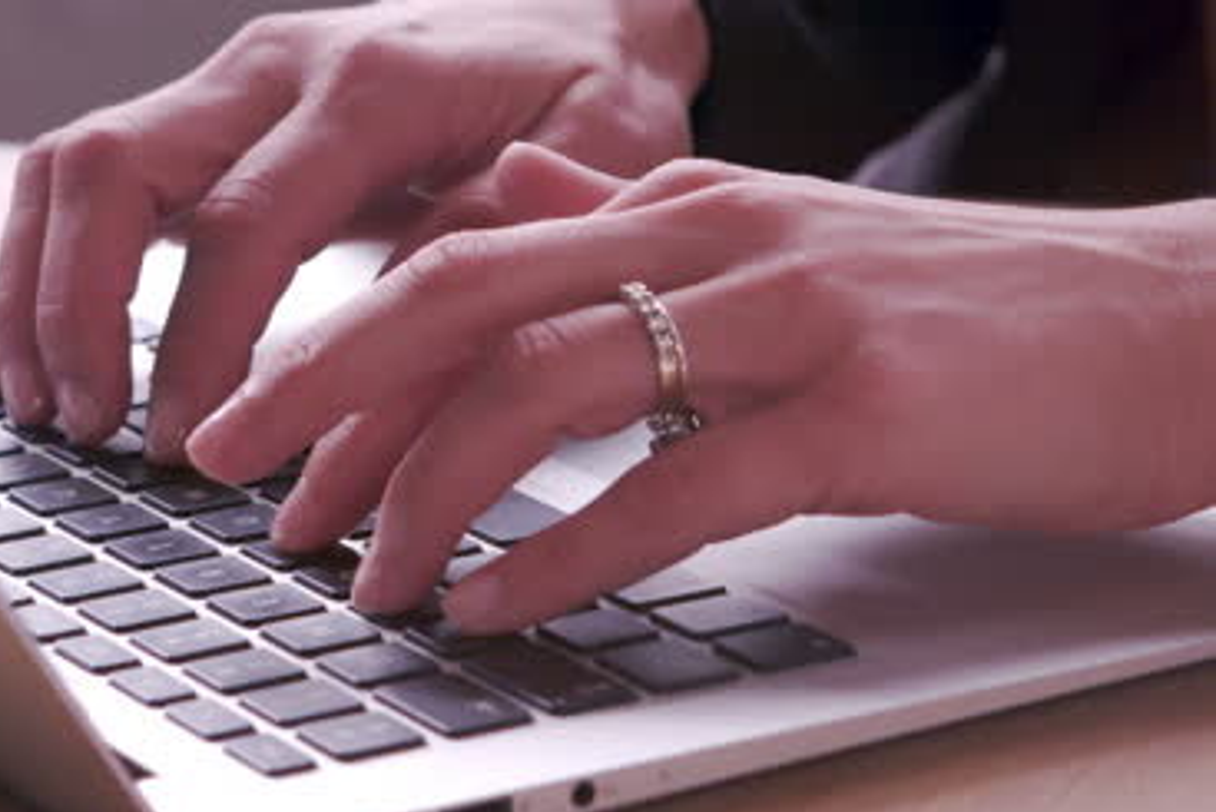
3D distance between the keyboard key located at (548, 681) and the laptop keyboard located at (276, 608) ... 5.1 centimeters.
